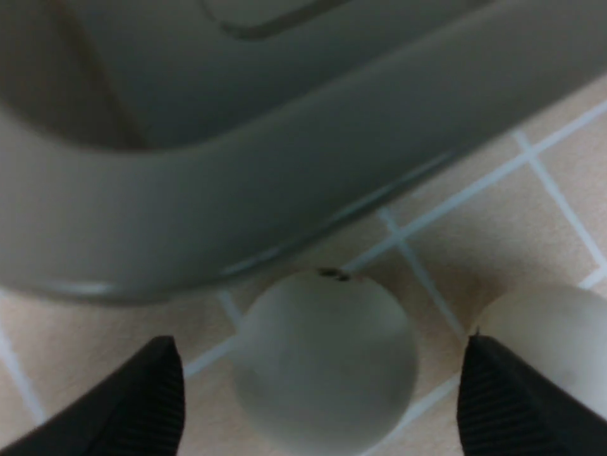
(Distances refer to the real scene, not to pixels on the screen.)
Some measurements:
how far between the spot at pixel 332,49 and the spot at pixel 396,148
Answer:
Approximately 11.2 centimeters.
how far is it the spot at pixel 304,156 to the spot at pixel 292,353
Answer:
Approximately 6.1 centimeters.
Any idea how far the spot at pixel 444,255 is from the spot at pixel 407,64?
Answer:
Approximately 9.9 centimeters.
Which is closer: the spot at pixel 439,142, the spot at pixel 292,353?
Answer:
The spot at pixel 439,142.
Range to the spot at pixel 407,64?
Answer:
Approximately 6.8 centimeters.
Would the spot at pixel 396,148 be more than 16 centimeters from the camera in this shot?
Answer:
No.
